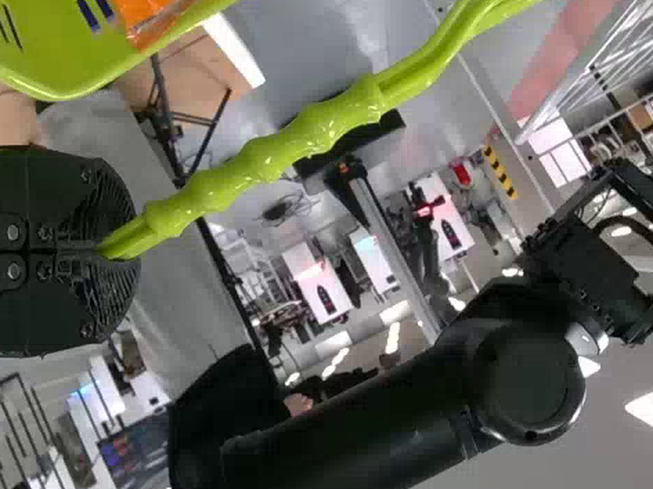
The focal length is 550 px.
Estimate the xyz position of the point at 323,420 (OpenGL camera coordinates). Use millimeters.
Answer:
(-2, -111, -340)

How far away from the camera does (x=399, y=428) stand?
0.33 m

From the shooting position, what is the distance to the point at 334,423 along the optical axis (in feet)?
1.10

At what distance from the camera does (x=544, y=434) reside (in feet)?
1.04

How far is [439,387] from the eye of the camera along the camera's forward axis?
0.33m

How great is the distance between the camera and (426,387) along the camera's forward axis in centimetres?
33.5

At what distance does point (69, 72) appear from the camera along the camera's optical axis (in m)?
0.34

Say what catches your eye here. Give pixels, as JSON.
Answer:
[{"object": "handle", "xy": [316, 129]}]

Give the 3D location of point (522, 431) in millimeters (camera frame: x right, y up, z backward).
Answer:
(114, -110, -315)

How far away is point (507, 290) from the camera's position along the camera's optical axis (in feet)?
1.23

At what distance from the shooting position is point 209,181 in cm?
18.7
